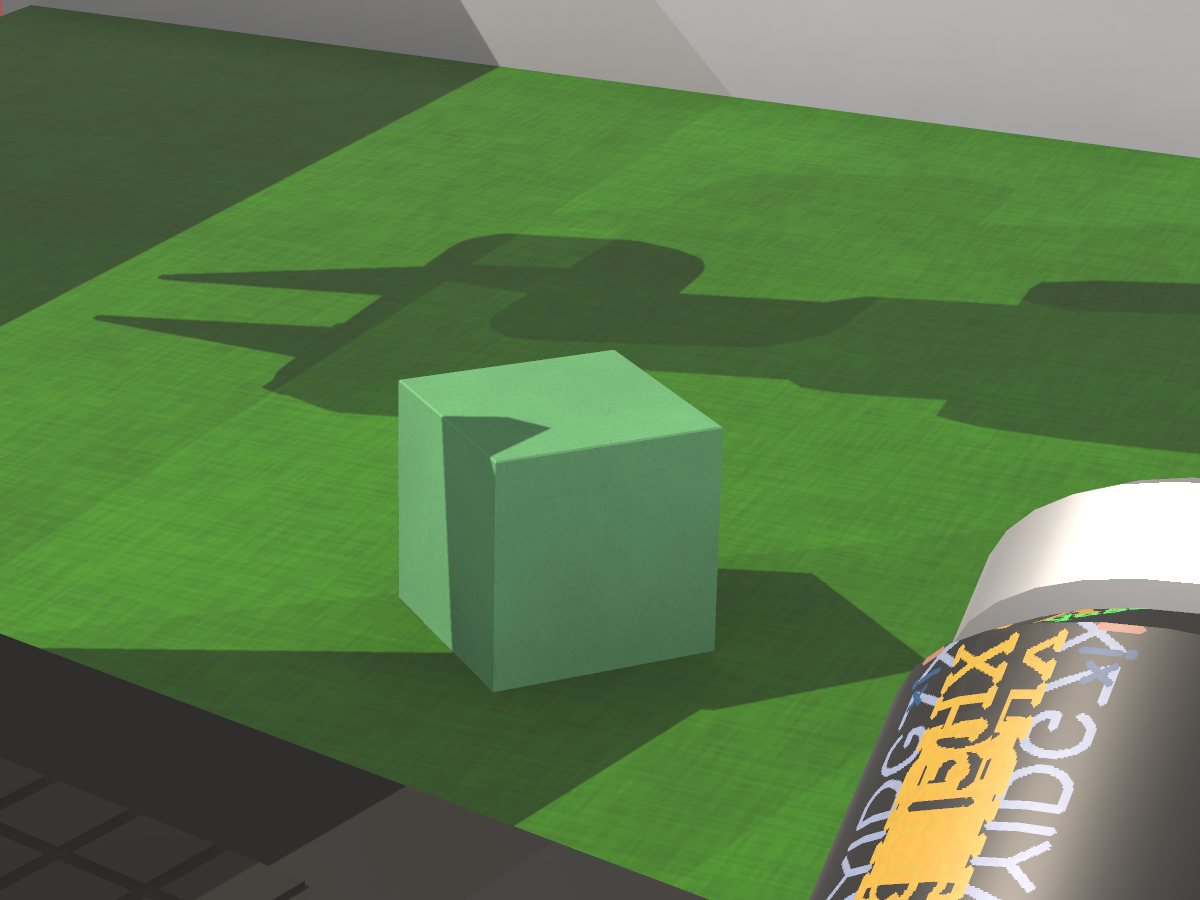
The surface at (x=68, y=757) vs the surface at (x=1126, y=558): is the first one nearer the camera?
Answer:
no
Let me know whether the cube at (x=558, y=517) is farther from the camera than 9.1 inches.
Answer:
yes
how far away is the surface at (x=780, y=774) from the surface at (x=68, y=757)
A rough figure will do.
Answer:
They're about 5 inches apart.
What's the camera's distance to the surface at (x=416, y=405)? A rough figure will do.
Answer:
Roughly 23 inches from the viewpoint.
